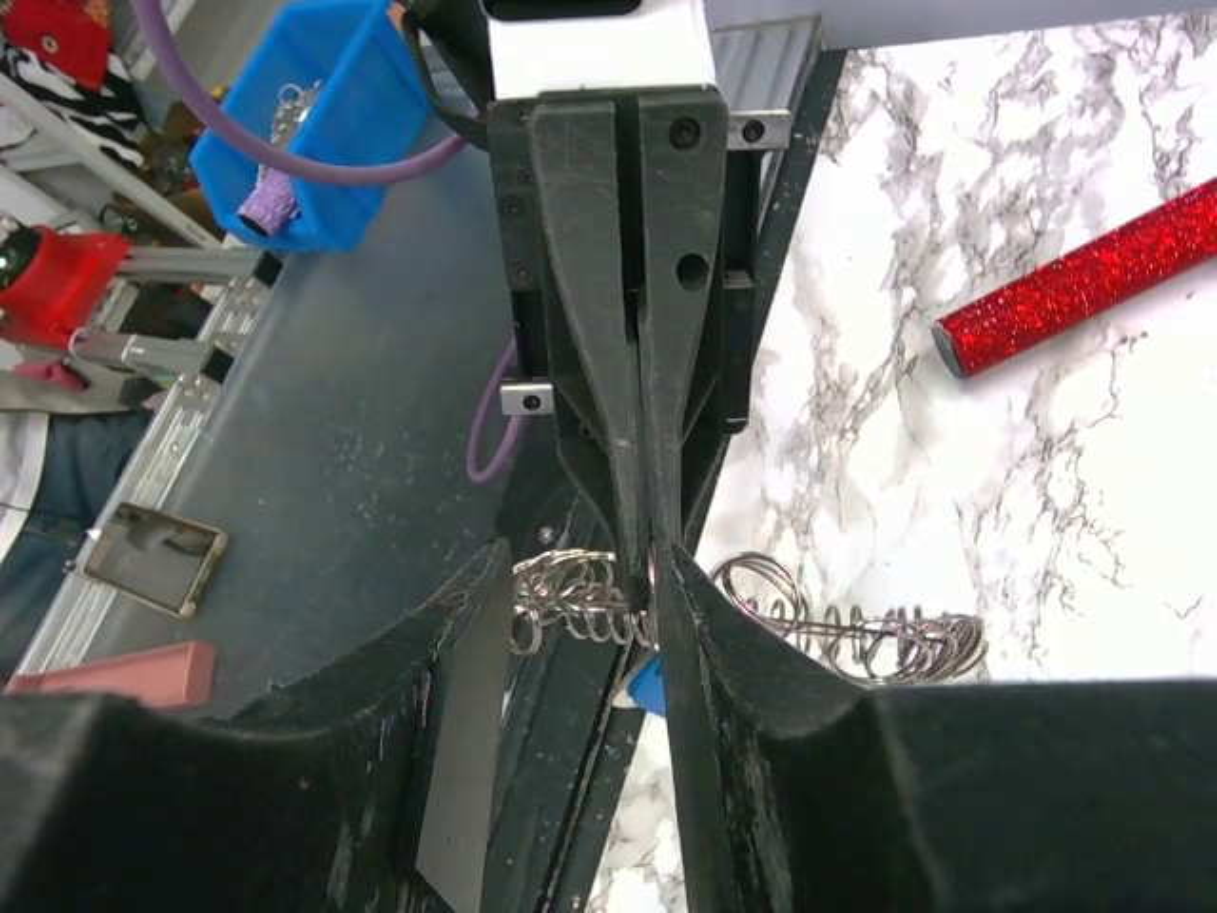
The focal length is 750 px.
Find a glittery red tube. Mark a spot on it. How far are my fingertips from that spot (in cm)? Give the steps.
Where the fingertips would meet: pixel (583, 559), depth ≈ 14.9 cm
Glittery red tube: pixel (1172, 238), depth ≈ 39.6 cm
Forward = object depth − fingertip depth = 39.6 − 14.9 = 24.7 cm
Right of the fingertips ≈ 30.6 cm
Down from the fingertips ≈ -13.9 cm
Distance = √(forward² + right² + down²) = √(24.7² + 30.6² + (-13.9)²) = 41.7 cm
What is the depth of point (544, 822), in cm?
44.3
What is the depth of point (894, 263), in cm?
49.6
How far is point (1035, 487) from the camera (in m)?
0.405
